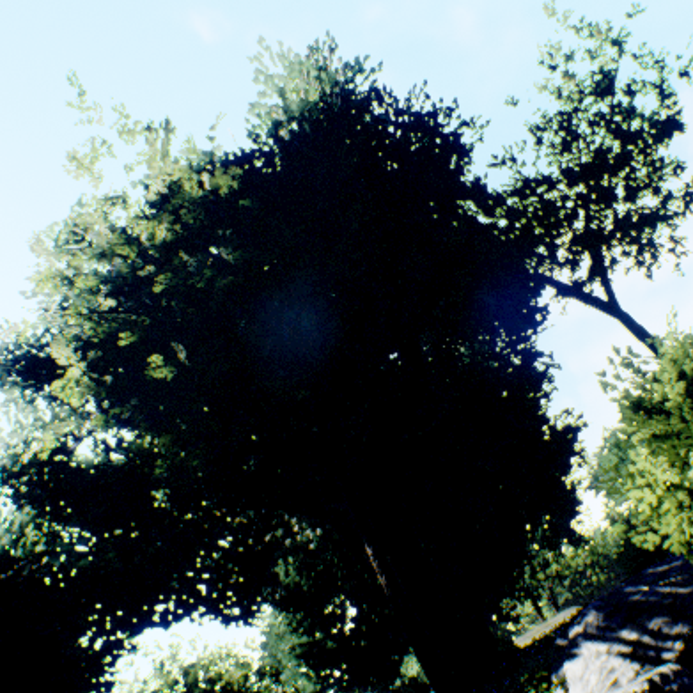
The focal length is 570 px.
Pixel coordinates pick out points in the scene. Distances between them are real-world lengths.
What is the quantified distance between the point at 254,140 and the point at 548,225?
16.1 meters

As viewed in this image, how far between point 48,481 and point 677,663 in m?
26.5

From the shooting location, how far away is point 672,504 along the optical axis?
20.2 feet

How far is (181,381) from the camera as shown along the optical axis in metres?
25.7

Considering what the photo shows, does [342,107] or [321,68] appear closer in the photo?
[342,107]

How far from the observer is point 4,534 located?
3109cm

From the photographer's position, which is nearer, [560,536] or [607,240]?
[607,240]

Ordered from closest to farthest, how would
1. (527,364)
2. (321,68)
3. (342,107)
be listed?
(342,107)
(321,68)
(527,364)

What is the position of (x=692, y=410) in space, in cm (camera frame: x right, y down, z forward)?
(394, 70, 616)

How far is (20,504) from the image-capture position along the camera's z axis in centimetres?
2733

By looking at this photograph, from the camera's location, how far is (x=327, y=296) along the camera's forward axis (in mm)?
28292

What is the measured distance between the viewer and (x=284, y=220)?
83.6ft

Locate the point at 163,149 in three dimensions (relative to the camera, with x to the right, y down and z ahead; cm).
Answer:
(-615, -684, 1971)

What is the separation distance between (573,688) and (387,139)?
2040 cm

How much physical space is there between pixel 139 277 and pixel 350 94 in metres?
13.3

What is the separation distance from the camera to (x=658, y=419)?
641cm

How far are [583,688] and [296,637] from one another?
1188 inches

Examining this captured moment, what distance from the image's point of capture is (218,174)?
2093cm

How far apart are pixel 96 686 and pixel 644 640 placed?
98.3ft

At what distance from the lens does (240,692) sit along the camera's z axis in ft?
186

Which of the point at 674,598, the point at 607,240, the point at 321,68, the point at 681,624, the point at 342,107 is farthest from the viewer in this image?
the point at 321,68

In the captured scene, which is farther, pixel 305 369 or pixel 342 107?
pixel 305 369

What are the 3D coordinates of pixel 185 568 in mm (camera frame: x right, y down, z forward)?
(-6756, 9336, 25431)
